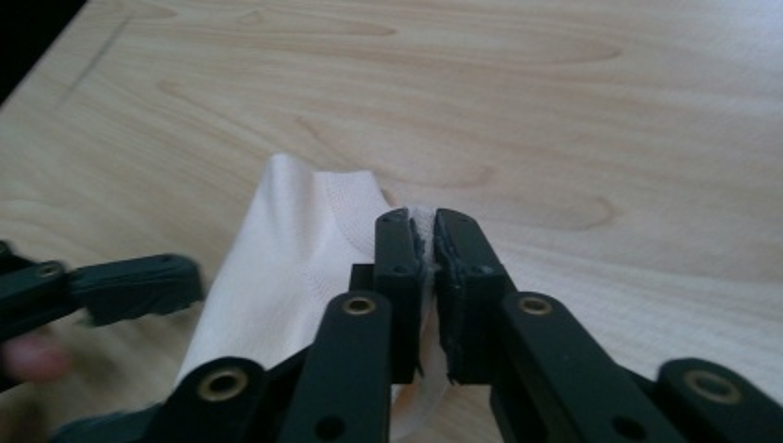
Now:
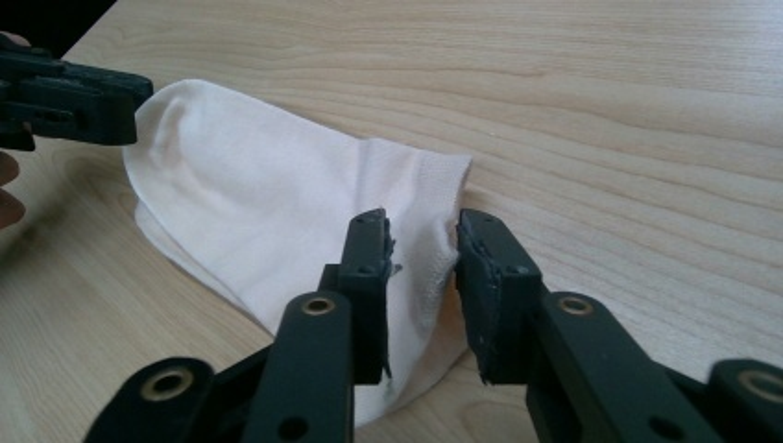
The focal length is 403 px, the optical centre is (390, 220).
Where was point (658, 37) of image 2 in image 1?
out of view
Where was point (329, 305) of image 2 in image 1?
on the gripper
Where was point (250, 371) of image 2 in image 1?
on the gripper
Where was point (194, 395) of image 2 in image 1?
on the gripper
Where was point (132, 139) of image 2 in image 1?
moved
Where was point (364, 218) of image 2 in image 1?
on the gripper
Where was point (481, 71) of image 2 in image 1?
out of view
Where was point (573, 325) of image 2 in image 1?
on the gripper
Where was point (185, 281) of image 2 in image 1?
out of view
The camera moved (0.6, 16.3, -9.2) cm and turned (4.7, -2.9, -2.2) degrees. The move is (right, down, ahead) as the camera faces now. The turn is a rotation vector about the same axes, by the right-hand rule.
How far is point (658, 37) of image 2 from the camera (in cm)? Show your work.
Same point in image 1: out of view, so can't triangulate
Depth ≈ 15.2 cm
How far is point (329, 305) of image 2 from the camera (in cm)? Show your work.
Same point in image 1: it moves with the camera, so can't triangulate
Depth ≈ 7.0 cm
